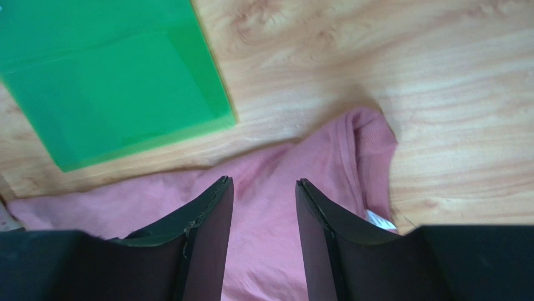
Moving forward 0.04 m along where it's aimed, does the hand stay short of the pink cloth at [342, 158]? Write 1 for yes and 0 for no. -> 1
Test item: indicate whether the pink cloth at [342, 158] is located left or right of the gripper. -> right
